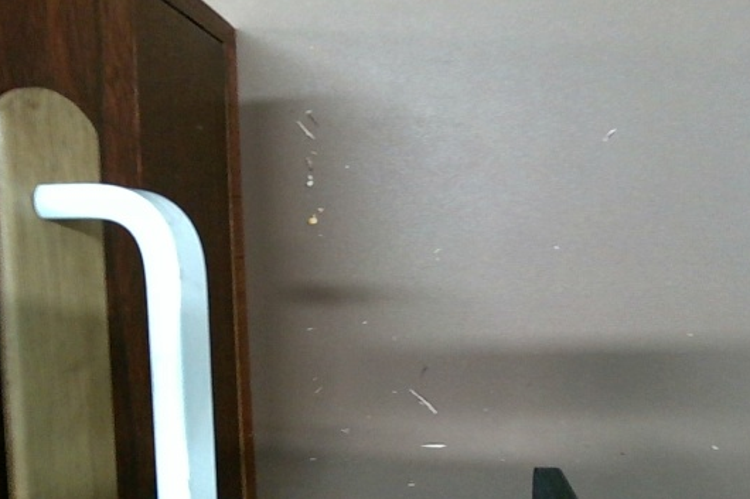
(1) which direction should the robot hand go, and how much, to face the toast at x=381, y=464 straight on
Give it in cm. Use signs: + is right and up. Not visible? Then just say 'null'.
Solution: null
(2) How far sideways, vertically and forward or back is the handle at x=176, y=396 from the tool tip (cm)? Positive means right and up and forward. Not visible? Then just say 'null'.
Solution: [-3.7, 4.2, -4.8]
